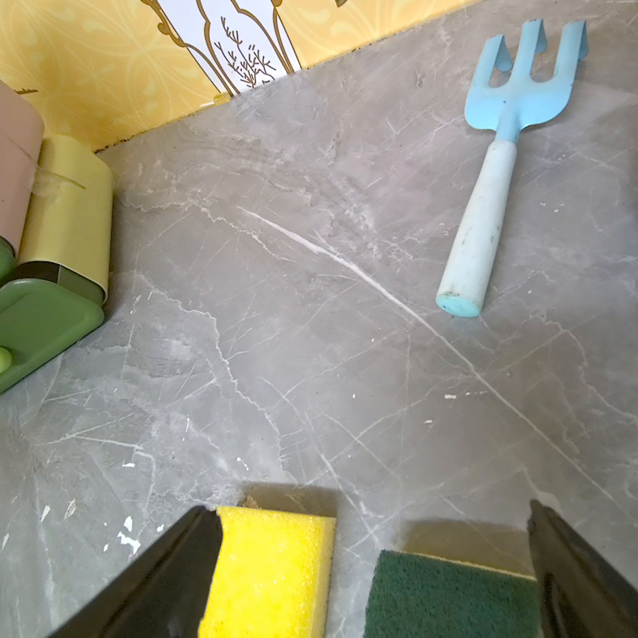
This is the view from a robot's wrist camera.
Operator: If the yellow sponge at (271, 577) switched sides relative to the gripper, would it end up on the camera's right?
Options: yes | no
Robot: yes
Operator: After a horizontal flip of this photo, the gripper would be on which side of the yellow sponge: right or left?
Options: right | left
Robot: left
